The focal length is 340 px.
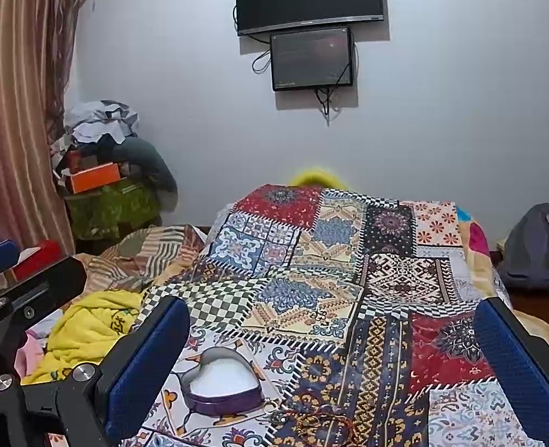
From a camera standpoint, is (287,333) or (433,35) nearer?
(287,333)

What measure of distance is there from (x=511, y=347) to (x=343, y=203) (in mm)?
937

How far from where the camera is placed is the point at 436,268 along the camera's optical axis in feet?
2.432

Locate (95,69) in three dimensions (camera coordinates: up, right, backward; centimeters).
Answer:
(100.3, -126.4, -189.9)

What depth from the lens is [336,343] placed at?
44.7 cm

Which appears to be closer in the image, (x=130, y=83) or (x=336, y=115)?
(x=336, y=115)

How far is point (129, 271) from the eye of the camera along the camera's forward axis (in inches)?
44.92

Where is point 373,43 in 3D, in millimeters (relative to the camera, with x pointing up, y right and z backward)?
(841, 438, -1364)

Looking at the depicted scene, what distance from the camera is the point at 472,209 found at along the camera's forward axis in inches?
58.87

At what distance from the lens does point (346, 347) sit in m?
0.443

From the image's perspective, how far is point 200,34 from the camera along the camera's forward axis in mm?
1609

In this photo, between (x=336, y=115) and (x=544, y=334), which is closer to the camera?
(x=544, y=334)

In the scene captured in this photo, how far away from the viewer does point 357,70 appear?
143.8cm

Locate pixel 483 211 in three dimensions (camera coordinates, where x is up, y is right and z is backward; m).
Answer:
(0.053, 1.054, -1.476)

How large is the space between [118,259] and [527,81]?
1.994m

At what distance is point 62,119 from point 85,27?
0.675 meters

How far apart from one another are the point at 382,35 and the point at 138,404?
5.388 ft

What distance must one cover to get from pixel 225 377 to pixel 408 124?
1.429 m

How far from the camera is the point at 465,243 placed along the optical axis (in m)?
0.801

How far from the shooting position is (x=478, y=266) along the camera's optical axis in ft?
2.459

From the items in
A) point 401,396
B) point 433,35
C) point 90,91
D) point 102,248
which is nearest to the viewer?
point 401,396

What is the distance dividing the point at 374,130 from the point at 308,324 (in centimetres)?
126.5

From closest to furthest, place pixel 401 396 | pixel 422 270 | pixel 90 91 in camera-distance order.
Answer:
pixel 401 396 < pixel 422 270 < pixel 90 91
